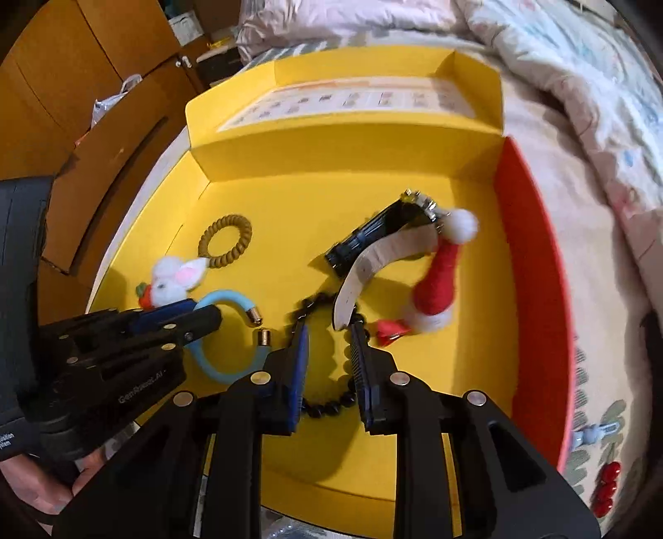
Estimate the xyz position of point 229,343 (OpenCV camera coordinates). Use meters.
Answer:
(-0.068, 0.053, 0.163)

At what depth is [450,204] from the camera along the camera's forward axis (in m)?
0.187

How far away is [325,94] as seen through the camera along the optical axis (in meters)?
0.260

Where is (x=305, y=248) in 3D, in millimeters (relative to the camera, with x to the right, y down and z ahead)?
(-16, -14, 192)

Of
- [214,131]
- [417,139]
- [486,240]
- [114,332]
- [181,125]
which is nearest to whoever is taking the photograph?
[114,332]

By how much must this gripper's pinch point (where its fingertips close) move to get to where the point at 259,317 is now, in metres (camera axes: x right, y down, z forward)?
(-0.046, -0.003, 0.033)

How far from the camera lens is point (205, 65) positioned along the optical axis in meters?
1.002

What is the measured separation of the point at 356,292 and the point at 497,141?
16.9cm

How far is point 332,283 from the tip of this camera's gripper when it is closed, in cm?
4.9

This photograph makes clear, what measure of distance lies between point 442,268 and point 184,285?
0.580 ft

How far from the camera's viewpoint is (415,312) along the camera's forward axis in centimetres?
13.2

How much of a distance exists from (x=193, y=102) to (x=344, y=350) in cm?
30.3

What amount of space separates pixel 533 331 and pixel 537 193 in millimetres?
83

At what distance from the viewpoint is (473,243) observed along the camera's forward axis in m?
0.164

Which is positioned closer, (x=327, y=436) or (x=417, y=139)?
(x=327, y=436)

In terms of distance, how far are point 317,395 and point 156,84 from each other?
1.254 m

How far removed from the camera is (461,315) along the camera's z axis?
0.460 feet

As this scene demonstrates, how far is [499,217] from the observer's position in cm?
17.1

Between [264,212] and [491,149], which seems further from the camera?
[264,212]

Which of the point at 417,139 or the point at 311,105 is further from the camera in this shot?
the point at 311,105

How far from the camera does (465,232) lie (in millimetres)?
99

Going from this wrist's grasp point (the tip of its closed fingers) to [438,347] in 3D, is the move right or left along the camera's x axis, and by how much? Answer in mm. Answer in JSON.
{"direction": "right", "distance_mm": 63}

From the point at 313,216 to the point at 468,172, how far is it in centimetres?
14.4

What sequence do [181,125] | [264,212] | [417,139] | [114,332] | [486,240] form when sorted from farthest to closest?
[181,125], [264,212], [417,139], [486,240], [114,332]

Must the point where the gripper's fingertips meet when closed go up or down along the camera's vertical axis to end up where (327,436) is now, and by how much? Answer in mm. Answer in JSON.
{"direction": "down", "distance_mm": 58}

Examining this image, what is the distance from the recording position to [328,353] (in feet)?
0.480

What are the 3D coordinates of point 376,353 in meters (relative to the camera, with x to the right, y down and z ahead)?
(0.018, 0.033, 0.093)
